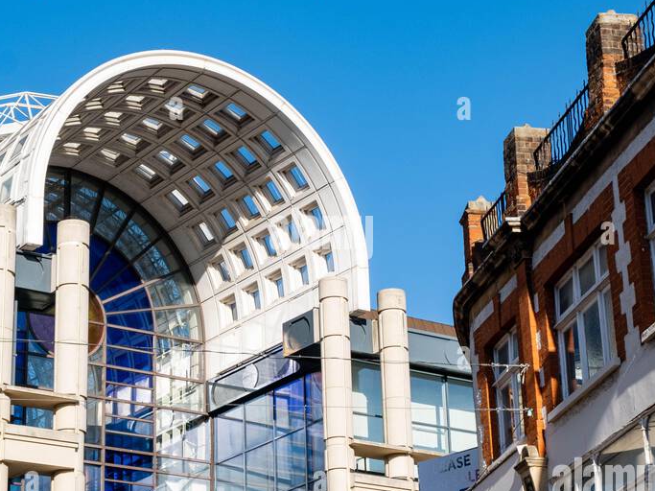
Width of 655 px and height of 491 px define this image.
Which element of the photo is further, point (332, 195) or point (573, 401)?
point (332, 195)

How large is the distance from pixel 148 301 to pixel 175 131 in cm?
717

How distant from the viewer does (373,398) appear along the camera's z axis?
171 ft

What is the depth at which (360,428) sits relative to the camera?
51.3 meters

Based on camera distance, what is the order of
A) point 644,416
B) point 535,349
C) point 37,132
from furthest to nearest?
point 37,132, point 535,349, point 644,416

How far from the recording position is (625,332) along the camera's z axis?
854 inches

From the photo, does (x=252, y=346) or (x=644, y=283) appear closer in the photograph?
(x=644, y=283)

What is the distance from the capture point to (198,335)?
60.2m

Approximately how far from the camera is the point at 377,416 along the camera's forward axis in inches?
2033

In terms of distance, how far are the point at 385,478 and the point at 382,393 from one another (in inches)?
153

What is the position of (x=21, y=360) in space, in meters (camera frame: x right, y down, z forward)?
(-10.47, 3.92, 50.66)

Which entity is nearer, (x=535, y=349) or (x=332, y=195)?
(x=535, y=349)

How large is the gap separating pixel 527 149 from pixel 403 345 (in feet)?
83.0

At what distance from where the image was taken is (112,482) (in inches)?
2141

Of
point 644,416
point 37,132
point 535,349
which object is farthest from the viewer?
point 37,132

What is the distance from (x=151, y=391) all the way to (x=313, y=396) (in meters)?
8.94

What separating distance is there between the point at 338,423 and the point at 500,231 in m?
22.8

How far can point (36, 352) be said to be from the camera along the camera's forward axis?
51.0 metres

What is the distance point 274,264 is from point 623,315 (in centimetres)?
3710

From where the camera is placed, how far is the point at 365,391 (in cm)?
5212

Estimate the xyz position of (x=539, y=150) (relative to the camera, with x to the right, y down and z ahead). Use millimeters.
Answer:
(3815, -1716, 26765)

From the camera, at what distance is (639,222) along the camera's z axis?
21297mm

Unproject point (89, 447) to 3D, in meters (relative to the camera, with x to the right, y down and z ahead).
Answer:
(-8.66, 7.35, 53.81)
